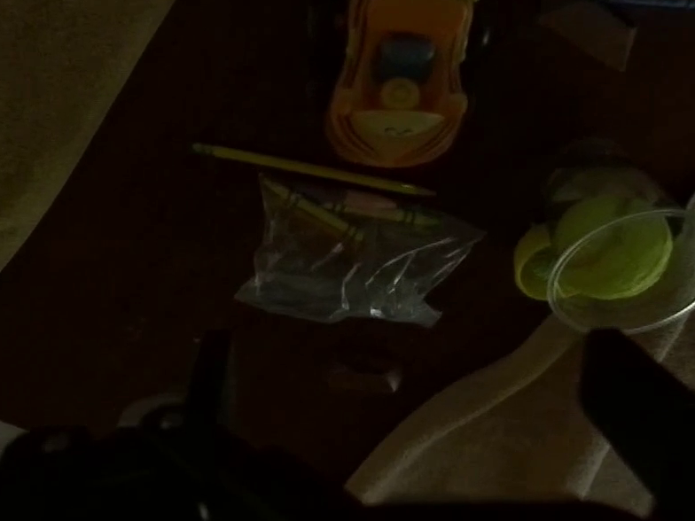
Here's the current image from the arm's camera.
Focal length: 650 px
Q: How much larger is the depth of point (417, 324) than that of point (382, 252)? Measure in inches. Digits only.
A: 3.3
Q: How much larger is the depth of point (514, 303) than that of the pencil at (313, 171)? Measure in inches. Digits only.
A: 3.6
Q: How much larger is the depth of point (31, 427) than that of point (494, 320)? Measure in inches. Digits only.
A: 3.9
Q: What's the depth of point (334, 143) in this frame? Measure in inches. Digits only.
A: 14.9
Q: How far does the camera sit from point (623, 272)? Measure in inches. Digits only.
A: 14.8
Q: Point (514, 303) from the pencil at (313, 171), distance? Measure in inches. Digits only.
A: 8.0
Q: Estimate how far point (382, 252) lies from point (31, 427) in the physical scene. Measure in inches. Digits only.
A: 17.0
